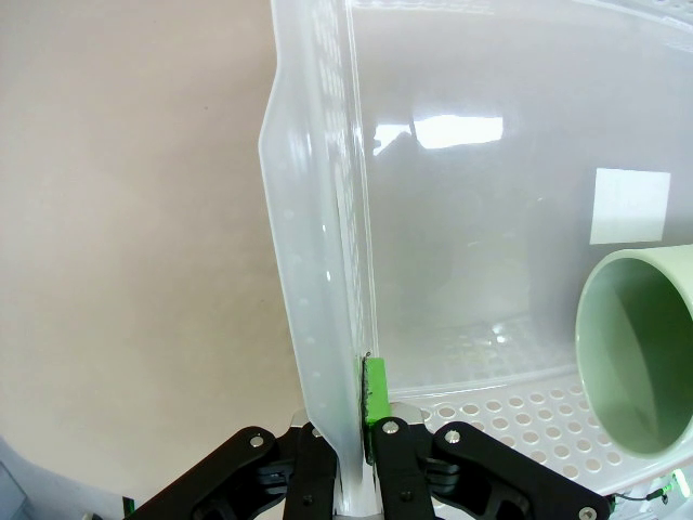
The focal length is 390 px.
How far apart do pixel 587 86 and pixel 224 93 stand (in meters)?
0.160

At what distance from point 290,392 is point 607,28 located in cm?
25.2

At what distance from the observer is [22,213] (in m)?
0.186

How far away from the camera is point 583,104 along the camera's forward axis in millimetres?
140

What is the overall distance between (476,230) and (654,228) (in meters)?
0.104

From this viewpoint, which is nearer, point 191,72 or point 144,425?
point 191,72

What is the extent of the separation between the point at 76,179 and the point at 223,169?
0.092 m

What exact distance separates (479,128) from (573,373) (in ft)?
0.484

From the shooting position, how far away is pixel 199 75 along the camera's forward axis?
151 millimetres

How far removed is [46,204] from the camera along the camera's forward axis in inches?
7.17

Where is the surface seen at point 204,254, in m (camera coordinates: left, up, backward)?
(0.070, 0.006, -0.186)

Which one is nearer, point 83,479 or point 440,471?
point 440,471

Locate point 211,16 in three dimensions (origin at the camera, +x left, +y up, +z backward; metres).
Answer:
(0.059, 0.109, -0.140)

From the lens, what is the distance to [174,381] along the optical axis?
8.74 inches

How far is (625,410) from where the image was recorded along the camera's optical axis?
141mm

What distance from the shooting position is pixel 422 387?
0.209 m

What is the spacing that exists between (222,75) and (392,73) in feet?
0.239

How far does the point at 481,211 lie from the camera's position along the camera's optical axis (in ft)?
0.542

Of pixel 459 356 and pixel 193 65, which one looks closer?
pixel 193 65

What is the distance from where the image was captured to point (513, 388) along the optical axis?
0.634 feet

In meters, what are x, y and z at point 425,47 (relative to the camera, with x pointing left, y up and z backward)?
(-0.032, 0.088, -0.139)

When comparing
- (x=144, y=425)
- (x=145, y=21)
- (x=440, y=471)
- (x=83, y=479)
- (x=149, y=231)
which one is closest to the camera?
(x=440, y=471)

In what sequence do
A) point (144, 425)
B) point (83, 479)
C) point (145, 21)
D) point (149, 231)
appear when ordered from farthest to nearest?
1. point (83, 479)
2. point (144, 425)
3. point (149, 231)
4. point (145, 21)
